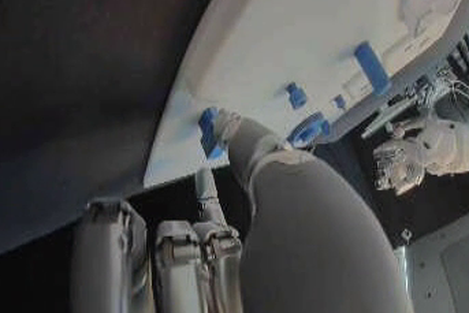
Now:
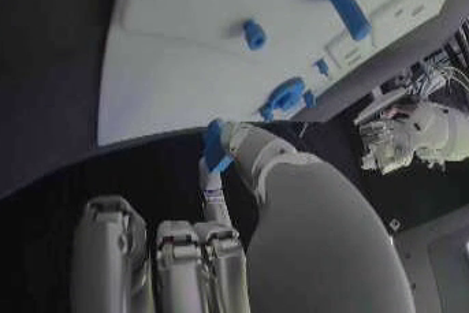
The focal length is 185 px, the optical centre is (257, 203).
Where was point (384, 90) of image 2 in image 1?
[391, 104]
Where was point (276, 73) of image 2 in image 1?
[301, 112]
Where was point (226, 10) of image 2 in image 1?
[277, 78]
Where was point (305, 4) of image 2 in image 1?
[335, 63]
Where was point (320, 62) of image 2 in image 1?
[338, 97]
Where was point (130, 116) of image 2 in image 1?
[177, 161]
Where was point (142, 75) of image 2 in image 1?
[195, 128]
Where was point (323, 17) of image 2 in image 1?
[346, 67]
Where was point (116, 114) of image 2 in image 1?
[166, 160]
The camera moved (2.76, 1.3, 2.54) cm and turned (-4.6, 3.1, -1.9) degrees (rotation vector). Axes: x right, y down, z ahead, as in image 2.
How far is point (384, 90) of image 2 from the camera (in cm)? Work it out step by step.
In image 1: (391, 104)
Lens distortion: too large to triangulate
Estimated depth: about 128.7 cm
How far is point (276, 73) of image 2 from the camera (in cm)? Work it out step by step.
In image 1: (301, 112)
Lens distortion: too large to triangulate
Estimated depth: about 20.7 cm
